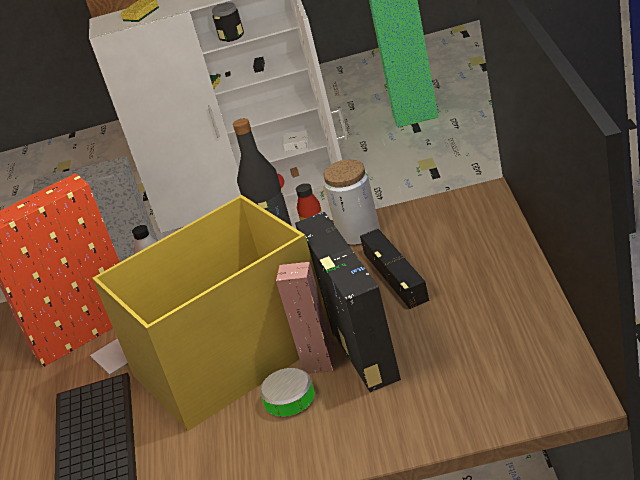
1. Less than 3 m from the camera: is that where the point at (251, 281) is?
yes
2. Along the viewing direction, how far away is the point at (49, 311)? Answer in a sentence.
Measured from the camera, the point at (49, 311) is 1.96 m away.
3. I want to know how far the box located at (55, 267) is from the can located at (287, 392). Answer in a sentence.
The distance separating the box located at (55, 267) and the can located at (287, 392) is roughly 0.50 m.
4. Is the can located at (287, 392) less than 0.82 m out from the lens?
no
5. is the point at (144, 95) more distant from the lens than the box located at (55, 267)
yes
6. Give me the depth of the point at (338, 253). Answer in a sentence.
Measured from the camera, the point at (338, 253) is 1.74 m away.
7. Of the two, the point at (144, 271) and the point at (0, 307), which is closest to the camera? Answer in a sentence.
Of the point at (144, 271) and the point at (0, 307), the one in front from the camera's view is the point at (144, 271).
